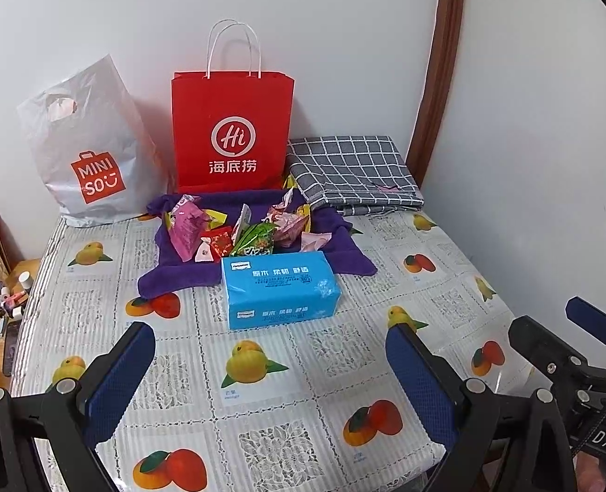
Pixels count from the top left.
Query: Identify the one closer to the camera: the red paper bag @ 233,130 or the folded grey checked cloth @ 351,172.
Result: red paper bag
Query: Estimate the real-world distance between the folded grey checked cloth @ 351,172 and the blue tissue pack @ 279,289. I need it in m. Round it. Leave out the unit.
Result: 0.42
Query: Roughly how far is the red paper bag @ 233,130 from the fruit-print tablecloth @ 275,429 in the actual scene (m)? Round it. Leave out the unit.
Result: 0.49
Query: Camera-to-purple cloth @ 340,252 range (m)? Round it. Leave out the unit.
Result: 0.48
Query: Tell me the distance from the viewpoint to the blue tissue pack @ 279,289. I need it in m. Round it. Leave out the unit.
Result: 0.37
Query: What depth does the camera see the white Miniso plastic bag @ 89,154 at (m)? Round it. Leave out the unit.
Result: 0.37
